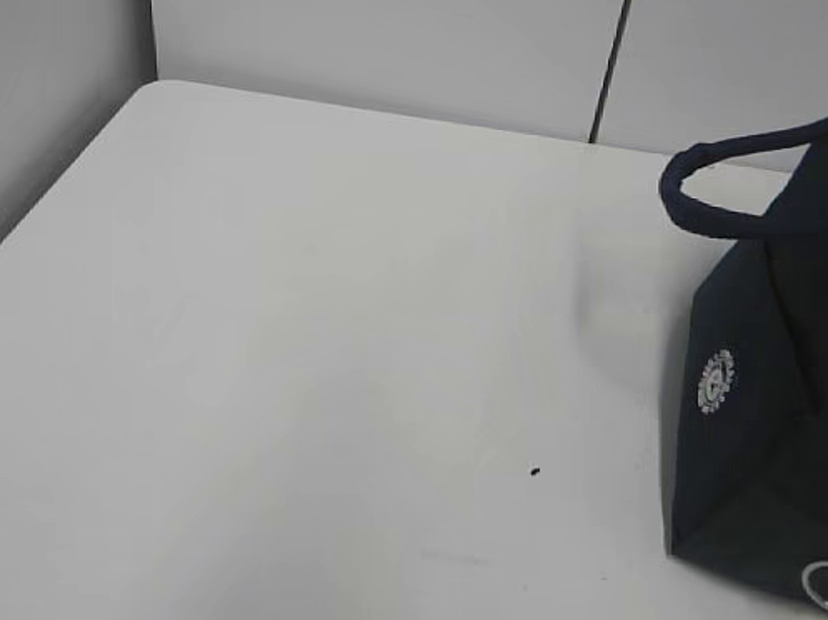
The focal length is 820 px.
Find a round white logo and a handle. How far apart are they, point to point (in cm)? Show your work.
Round white logo: pixel (718, 374), depth: about 39.5 cm
Handle: pixel (700, 219), depth: about 36.8 cm
Gap in the image plane: about 7.5 cm
Depth gap = 39.5 - 36.8 = 2.7 cm
Straight-line distance = sqrt(gap in the image plane^2 + depth gap^2) = sqrt(7.5^2 + 2.7^2) = 8.0 cm
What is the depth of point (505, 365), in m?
0.438
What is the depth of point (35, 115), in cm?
51.9
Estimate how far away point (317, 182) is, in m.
0.521
